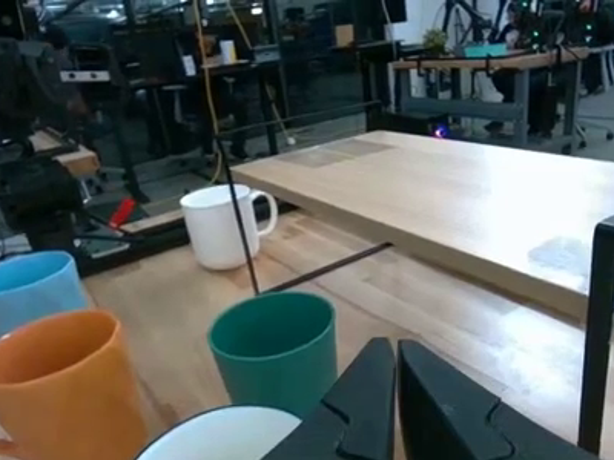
(1) Should a gripper that must stay clear of the orange mug avoid moving right from the teal-green cup, as seen by the camera?
Solution: no
(2) Answer true or false: in the wrist camera view, the gripper is to the right of the orange mug.
Solution: true
(3) Would a small rightward shift of the gripper, as seen by the wrist camera, take it away from or toward the teal-green cup?
Solution: away from
